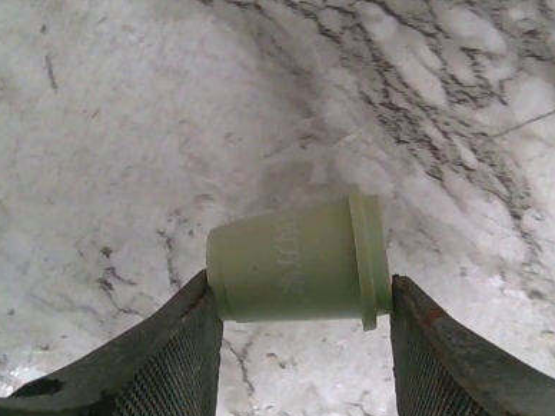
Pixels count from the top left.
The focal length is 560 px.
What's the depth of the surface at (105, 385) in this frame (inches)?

The surface at (105, 385) sits about 3.1 inches away.

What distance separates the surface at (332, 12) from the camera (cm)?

The depth is 17.3 centimetres.

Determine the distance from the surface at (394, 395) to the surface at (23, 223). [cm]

Looks like 12.7 centimetres.

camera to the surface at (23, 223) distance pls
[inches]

The surface at (23, 223) sits about 6.8 inches away.

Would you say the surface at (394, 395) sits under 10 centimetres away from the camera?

No.

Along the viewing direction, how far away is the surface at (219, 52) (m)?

About 0.172 metres.

